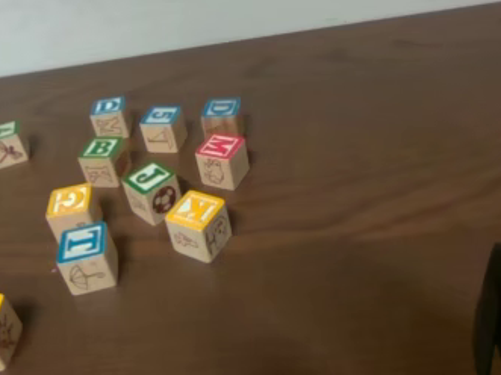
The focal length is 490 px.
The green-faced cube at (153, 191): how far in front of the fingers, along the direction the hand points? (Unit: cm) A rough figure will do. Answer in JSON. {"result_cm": 22}
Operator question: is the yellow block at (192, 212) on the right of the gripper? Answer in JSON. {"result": false}
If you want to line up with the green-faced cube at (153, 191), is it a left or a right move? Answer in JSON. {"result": "left"}
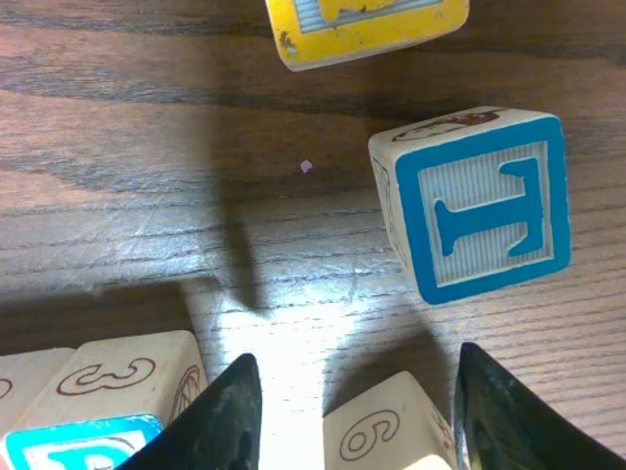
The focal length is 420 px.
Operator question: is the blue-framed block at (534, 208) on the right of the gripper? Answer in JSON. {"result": true}
